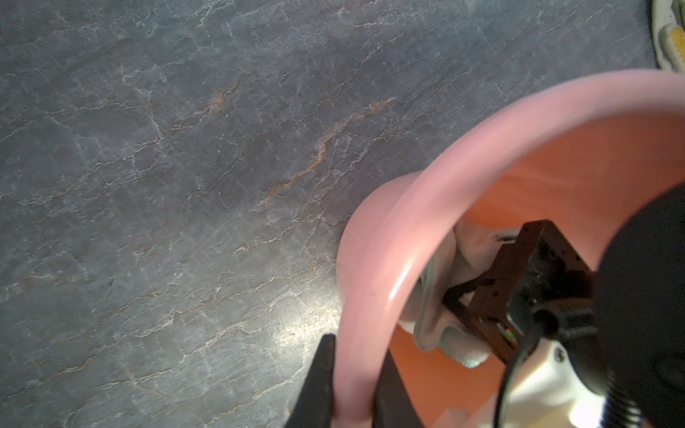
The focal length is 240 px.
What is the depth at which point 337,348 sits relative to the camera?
0.220 ft

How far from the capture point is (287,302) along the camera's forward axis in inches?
9.98

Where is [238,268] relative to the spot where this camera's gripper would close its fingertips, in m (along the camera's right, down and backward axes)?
(-0.109, 0.005, -0.151)

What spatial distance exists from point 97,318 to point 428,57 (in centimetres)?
42.3

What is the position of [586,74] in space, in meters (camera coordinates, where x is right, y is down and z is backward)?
(0.304, -0.161, -0.302)

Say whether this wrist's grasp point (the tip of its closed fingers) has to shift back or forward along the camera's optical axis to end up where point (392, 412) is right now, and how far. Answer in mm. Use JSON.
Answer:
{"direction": "back", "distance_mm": 40}

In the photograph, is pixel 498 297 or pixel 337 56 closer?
pixel 498 297

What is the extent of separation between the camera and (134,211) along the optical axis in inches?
9.18

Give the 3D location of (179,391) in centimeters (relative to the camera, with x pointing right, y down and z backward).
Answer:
(-16.5, 16.9, -24.0)

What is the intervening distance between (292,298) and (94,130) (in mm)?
243

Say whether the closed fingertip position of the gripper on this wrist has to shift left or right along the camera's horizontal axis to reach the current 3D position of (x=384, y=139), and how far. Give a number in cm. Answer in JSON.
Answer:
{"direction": "right", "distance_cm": 4.4}

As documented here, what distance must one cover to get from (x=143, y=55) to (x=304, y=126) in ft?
0.543

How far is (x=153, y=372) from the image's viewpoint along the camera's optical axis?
0.777ft

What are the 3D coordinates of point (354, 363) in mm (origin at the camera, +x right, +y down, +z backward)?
(3, 37, -63)

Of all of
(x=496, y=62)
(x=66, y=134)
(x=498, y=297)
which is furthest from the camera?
(x=496, y=62)

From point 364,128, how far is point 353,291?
0.743 ft

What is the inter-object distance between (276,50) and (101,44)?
162 mm

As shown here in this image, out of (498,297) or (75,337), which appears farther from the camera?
(75,337)

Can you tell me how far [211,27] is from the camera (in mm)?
241

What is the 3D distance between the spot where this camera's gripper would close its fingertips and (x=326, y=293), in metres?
0.168

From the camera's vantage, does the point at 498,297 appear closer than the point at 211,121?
Yes

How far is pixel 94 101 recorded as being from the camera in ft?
0.746

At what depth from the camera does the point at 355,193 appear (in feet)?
0.861

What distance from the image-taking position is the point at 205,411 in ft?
0.799

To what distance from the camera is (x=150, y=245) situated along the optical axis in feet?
0.772

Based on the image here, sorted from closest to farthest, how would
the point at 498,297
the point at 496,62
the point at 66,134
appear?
the point at 498,297
the point at 66,134
the point at 496,62

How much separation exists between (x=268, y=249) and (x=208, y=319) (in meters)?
0.088
